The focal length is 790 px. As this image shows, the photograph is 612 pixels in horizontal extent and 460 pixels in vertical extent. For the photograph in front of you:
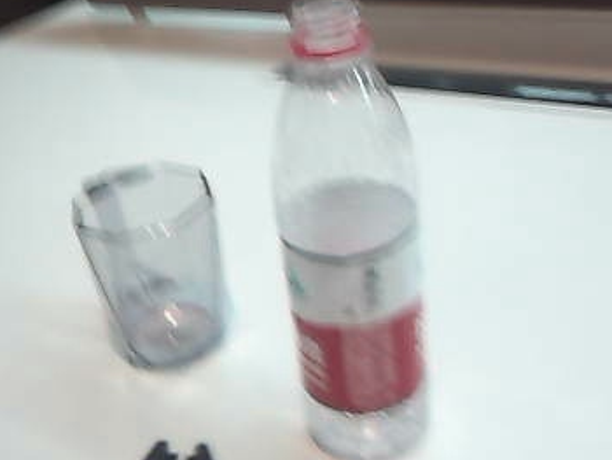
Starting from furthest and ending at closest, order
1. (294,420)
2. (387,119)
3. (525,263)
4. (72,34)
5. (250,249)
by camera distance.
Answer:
(72,34)
(250,249)
(525,263)
(294,420)
(387,119)

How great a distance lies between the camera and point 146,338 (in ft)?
1.492

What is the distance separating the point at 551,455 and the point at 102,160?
482 millimetres

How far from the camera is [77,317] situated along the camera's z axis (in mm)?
527

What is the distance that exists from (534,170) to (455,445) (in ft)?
0.919

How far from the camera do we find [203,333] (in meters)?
0.472

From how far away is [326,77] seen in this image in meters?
0.305

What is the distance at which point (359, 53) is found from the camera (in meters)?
0.300

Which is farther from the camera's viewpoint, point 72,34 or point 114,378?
point 72,34

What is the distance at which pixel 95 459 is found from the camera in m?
0.423

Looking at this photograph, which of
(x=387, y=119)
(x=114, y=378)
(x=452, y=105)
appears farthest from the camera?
(x=452, y=105)

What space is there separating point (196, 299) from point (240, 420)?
71 mm

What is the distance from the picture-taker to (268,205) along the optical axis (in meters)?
0.621

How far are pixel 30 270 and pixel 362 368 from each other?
31.8 centimetres

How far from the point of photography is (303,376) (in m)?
0.393

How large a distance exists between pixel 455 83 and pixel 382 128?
0.479m

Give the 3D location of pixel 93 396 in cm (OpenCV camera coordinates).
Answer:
(-12.3, 9.6, 46.3)

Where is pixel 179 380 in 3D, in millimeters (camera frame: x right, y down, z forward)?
(-74, 87, 466)

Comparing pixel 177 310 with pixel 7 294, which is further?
pixel 7 294

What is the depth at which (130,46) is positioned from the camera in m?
1.001

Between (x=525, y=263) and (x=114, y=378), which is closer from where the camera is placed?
(x=114, y=378)

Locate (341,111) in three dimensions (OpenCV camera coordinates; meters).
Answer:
(0.014, -0.047, 0.313)

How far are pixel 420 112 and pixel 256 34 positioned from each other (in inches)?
12.93
